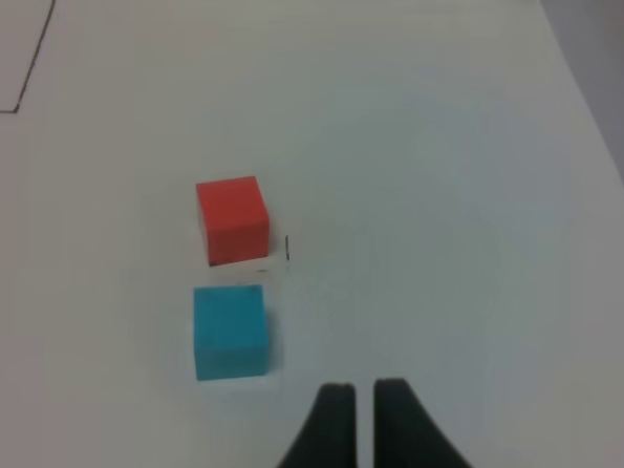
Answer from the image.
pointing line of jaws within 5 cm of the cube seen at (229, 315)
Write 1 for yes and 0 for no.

0

